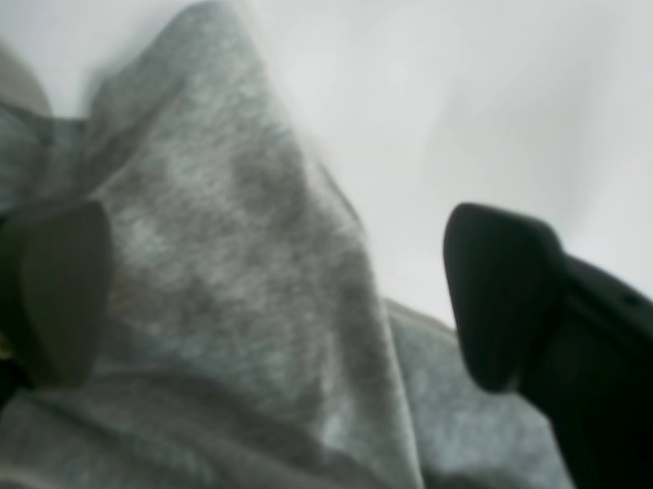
(1) More than 8.1 centimeters between the camera and pixel column 251, row 6?
Solution: yes
(2) How far is pixel column 351, row 160 from me, looking through this camera?
Solution: 17.7 centimeters
(3) How far does the camera sit from pixel column 275, row 103?
Solution: 16.6 centimeters
(4) How far does pixel column 57, row 28 lie from the point of view of this shot?
Solution: 15.5 centimeters
(5) What's the camera's distance to pixel column 637, row 70?
Solution: 19.2 centimeters
(6) Calculate the distance from pixel column 275, row 103 to pixel column 637, row 70.
Solution: 14.3 centimeters
(7) Please report the distance between the lens and pixel column 331, row 55.
Solution: 17.2 centimeters
